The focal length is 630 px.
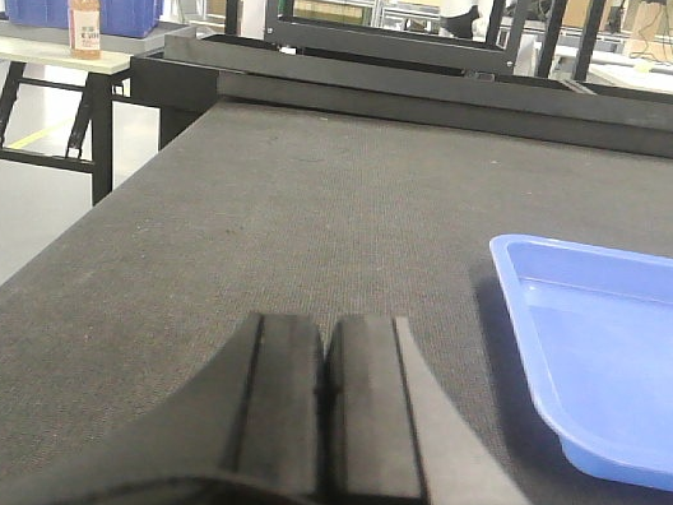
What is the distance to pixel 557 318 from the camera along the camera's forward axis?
473 mm

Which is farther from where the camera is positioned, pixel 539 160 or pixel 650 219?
pixel 539 160

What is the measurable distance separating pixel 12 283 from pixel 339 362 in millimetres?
382

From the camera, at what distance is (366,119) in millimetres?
994

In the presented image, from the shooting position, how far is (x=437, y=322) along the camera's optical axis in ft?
1.462

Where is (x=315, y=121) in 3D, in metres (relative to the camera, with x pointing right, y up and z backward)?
(-0.032, 0.197, -0.938)

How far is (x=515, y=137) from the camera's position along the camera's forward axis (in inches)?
38.89

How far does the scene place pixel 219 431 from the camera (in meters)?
0.077

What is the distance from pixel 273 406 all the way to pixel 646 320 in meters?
0.471

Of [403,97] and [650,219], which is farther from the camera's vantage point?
[403,97]

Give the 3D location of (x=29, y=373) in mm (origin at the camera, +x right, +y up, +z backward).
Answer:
(-162, -64, -332)

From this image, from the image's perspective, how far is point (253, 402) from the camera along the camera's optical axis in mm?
86

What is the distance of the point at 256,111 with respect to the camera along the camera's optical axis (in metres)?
0.961

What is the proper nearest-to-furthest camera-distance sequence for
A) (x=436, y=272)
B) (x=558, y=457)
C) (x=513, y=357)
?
1. (x=558, y=457)
2. (x=513, y=357)
3. (x=436, y=272)

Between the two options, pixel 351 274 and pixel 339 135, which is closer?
pixel 351 274

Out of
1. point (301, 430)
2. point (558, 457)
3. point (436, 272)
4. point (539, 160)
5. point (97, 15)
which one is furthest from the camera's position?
point (97, 15)

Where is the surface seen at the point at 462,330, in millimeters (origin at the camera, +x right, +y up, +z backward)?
(86, -53, -437)

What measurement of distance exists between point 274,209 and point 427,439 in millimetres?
521

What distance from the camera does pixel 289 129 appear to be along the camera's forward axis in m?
0.883

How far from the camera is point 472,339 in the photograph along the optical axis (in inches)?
16.90

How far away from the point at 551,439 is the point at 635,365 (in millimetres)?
120

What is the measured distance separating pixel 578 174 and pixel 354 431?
82.7 centimetres

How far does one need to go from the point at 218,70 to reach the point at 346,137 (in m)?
0.262
